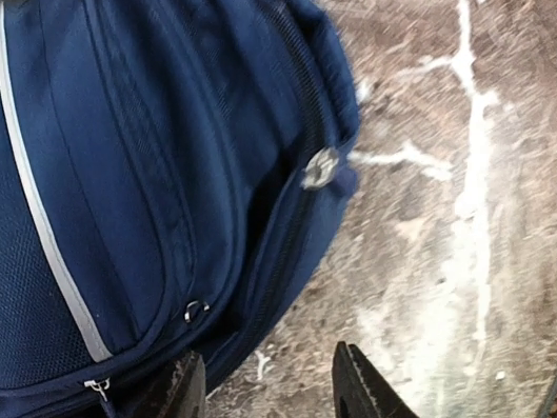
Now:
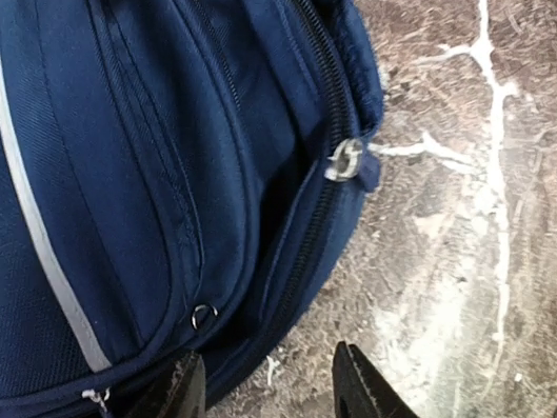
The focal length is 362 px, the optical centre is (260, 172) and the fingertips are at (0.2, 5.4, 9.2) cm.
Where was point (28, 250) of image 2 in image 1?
[36, 249]
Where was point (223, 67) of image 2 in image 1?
[213, 84]
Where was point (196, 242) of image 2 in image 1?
[189, 244]
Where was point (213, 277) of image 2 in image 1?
[204, 275]
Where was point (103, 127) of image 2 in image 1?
[104, 140]
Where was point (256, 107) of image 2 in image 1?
[243, 121]
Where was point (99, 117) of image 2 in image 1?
[100, 130]
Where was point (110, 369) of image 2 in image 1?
[110, 359]
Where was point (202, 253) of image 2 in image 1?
[194, 254]
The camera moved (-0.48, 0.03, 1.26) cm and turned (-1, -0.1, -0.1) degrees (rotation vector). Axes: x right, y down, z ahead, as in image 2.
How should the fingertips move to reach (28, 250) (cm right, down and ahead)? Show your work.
In image 1: (36, 249)
Lens distortion: large, but it has little effect on this depth
Without the rotation = (36, 249) rotated by (1, 0.1, 0.1) degrees = (38, 242)
Shift in x = 38 - 28 = 10 px
Pixels from centre = 38 - 260 = -222 px
Depth = (focal length × move right - pixels from centre × move ahead) / shift = (362 × (-0.48) - (-222) × 1.26) / 10 = (-173.76 - (-279.72)) / 10 = 105.96 / 10 = 10.6 cm
Right of the camera ≈ -8.0 cm
Down from the camera ≈ 2.7 cm
From the fingertips = (right, down, depth) - fingertips = (-8.0, 2.7, 10.6) - (0.2, 5.4, 9.2) = (-8.2, -2.7, 1.4) cm
If I closed now, would that point be between the fingertips? no
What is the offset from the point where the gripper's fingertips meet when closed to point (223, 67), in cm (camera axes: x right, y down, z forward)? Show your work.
In image 1: (213, 84)
Lens distortion: small
Without the rotation = (213, 84) rotated by (1, 0.1, 0.1) degrees = (214, 77)
Shift in y = 77 - 67 = 10 px
Pixels from centre = 77 - 172 = -95 px
Depth = (focal length × move down - pixels from centre × move ahead) / shift = (362 × 0.03 - (-95) × 1.26) / 10 = (10.86 - (-119.7)) / 10 = 130.56 / 10 = 13.1 cm
Right of the camera = (x - centre x) × depth / focal length = (223 - 260) × 13.1 / 362 = -1.3 cm
Down from the camera = (y - centre y) × depth / focal length = (67 - 172) × 13.1 / 362 = -3.8 cm
From the fingertips = (right, down, depth) - fingertips = (-1.3, -3.8, 13.1) - (0.2, 5.4, 9.2) = (-1.5, -9.2, 3.9) cm
If I closed now, would that point be between the fingertips? no
